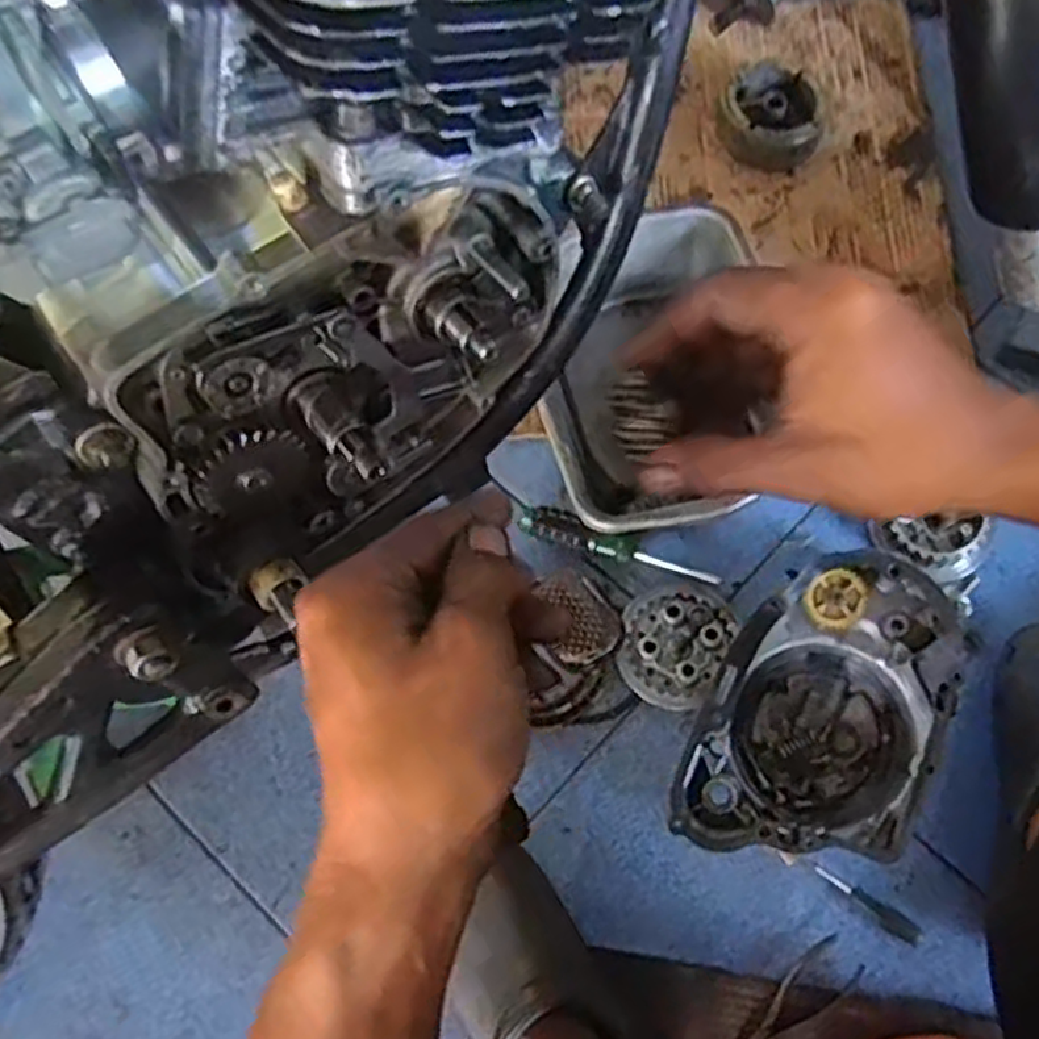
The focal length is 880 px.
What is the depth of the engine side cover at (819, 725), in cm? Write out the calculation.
Endpoints: (885, 552), (773, 849)
Physical size: about 25.1 cm
Size in pixels = sqrt((885 - 773)^2 + (849 - 552)^2) = 317 px
Depth = focal length * physical size / size in pixels = 880 * 25.1 / 317 = 69.7 cm
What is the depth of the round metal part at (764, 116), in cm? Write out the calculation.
Endpoints: (770, 60), (770, 173)
Physical size: about 11.5 cm
Size in pixels = 173 - 60 = 113 px
Depth = focal length * physical size / size in pixels = 880 * 11.5 / 113 = 89.6 cm
